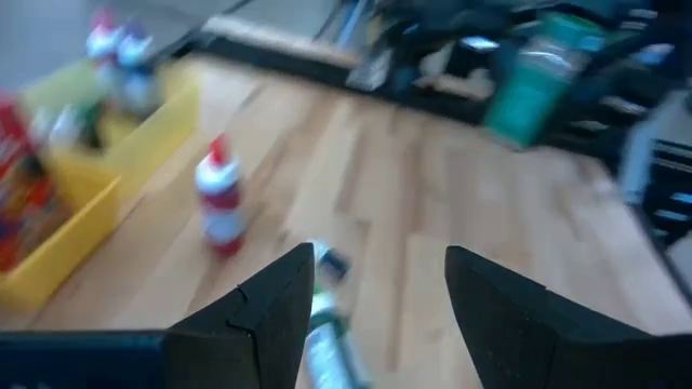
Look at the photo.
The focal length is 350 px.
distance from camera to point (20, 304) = 24.9 cm
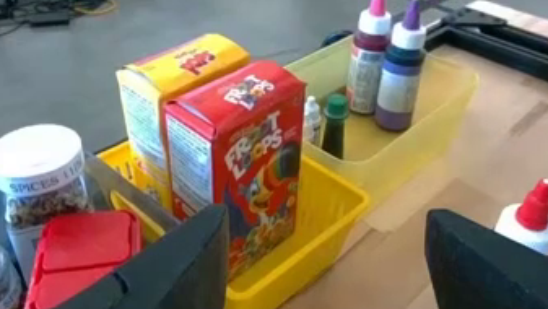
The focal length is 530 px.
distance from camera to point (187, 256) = 8.1 cm
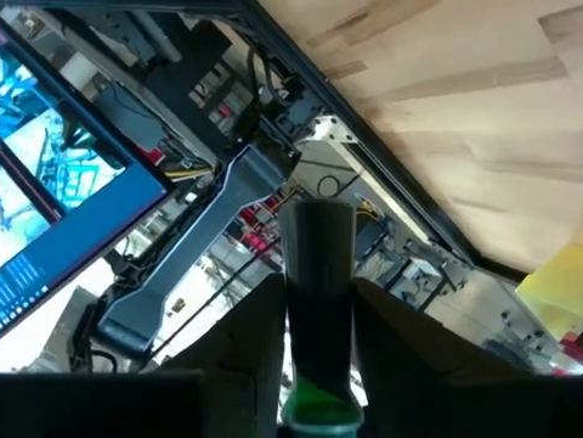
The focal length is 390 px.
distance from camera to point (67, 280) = 67.2 cm
